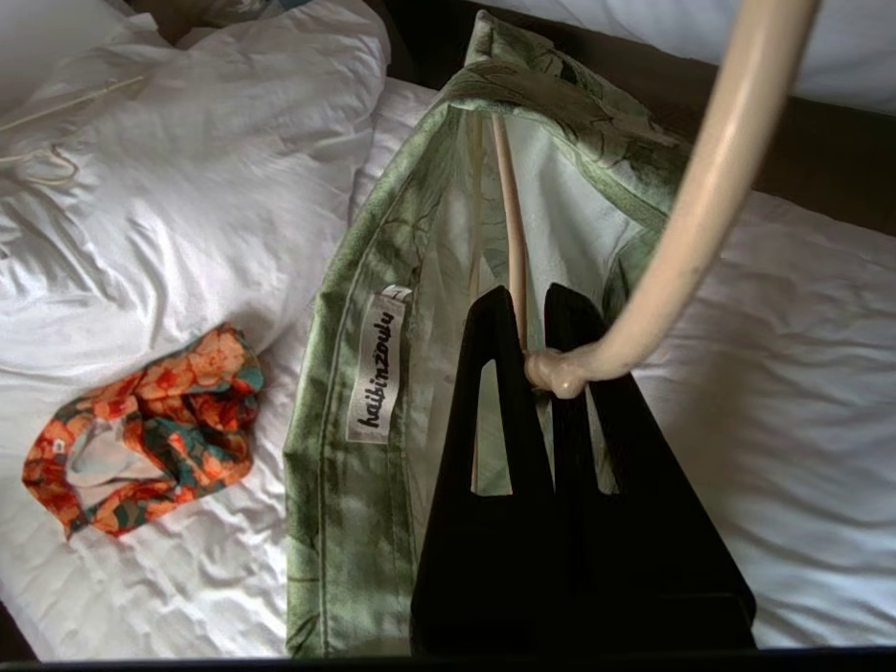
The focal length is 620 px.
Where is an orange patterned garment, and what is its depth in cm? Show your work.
Position in the image: (141, 443)
Opposite edges: (119, 378), (182, 505)
Apparent span = √((182 − 119)² + (505 − 378)²) = 142 px
Actual span ≈ 22.6 cm
Distance from the camera = focal length × actual span / apparent span = 620 × 22.6 / 142 = 98.7 cm
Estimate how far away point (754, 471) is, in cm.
73.4
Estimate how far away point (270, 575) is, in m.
0.892
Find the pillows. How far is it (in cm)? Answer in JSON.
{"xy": [103, 192], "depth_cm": 90.6}
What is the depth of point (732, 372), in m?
0.790
